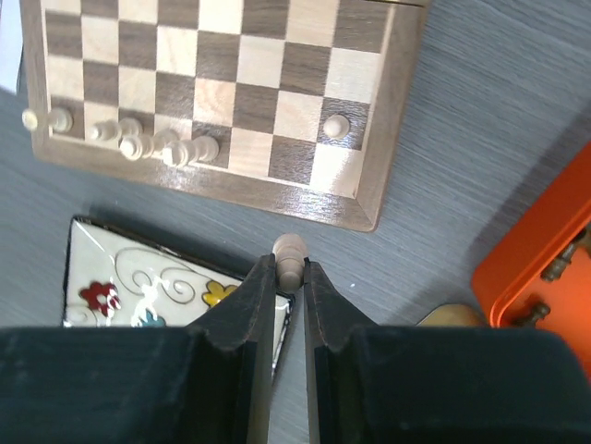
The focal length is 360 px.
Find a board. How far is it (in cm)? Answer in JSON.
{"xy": [399, 83], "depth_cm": 22.3}
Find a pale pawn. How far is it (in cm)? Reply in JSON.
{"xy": [291, 246], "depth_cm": 15.4}
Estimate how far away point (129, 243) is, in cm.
30.7
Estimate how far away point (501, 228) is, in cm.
25.6
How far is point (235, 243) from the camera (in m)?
0.307
